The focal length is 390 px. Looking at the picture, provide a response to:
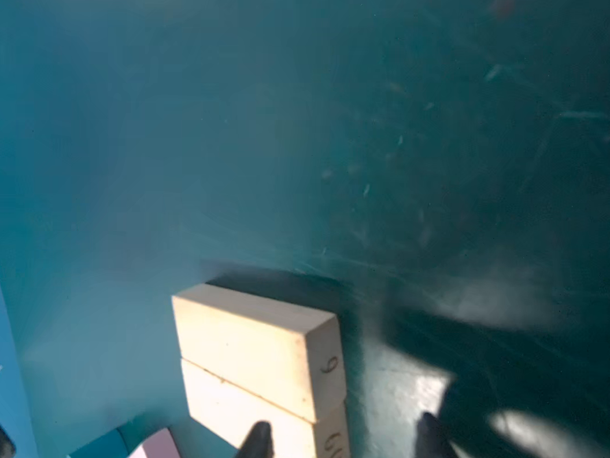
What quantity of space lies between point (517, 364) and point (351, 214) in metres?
0.050

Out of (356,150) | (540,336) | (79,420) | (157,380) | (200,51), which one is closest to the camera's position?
(540,336)

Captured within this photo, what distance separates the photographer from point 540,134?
0.067 m

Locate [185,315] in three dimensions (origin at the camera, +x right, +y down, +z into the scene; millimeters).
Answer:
(-44, 30, 152)

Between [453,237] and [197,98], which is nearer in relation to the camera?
[453,237]

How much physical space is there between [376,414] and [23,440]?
0.723m

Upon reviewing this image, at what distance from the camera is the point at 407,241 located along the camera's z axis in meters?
0.092

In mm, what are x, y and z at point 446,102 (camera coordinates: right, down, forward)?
(30, -25, 78)

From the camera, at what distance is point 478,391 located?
0.086 metres

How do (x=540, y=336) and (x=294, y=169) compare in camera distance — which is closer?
(x=540, y=336)

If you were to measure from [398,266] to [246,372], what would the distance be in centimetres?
6.3

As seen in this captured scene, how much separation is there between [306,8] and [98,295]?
9.35 inches

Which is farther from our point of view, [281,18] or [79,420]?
[79,420]

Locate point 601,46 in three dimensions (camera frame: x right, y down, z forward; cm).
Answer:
(4.8, -2.8, 5.8)

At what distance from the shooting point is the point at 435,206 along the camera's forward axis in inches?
3.33

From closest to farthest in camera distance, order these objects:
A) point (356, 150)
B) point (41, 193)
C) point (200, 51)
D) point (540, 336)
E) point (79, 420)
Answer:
point (540, 336), point (356, 150), point (200, 51), point (41, 193), point (79, 420)

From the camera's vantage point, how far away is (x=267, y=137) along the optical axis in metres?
0.120

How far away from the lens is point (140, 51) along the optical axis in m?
0.167

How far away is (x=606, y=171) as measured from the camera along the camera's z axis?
2.41 inches

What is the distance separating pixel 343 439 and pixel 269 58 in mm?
108

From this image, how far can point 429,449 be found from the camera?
3.17 inches

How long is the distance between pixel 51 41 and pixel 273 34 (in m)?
0.203

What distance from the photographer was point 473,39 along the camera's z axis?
0.072 m
